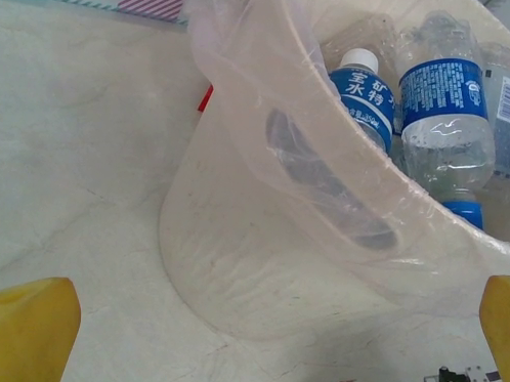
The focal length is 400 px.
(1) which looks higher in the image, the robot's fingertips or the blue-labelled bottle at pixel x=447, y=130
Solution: The blue-labelled bottle at pixel x=447, y=130 is higher in the image.
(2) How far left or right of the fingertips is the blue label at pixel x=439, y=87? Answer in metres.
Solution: 0.106 metres right, approximately.
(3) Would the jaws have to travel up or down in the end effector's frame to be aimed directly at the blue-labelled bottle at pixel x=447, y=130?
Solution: You'd move down.
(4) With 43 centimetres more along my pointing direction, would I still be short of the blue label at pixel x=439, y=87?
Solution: no
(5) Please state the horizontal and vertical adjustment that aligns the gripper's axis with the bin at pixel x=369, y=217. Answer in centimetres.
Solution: Move 4.1 centimetres right and 3.3 centimetres down.
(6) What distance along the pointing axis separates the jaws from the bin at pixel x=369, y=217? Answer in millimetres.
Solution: 78 millimetres.
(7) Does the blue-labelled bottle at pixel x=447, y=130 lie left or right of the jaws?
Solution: That's right.
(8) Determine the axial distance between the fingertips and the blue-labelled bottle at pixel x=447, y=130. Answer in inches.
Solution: Something like 6.5 inches.
